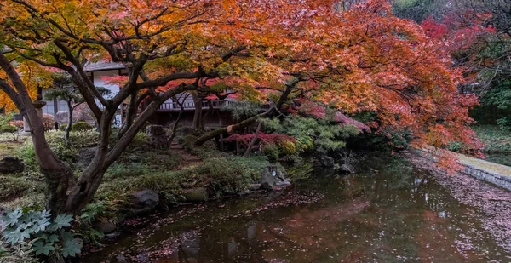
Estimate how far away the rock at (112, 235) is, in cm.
622.9
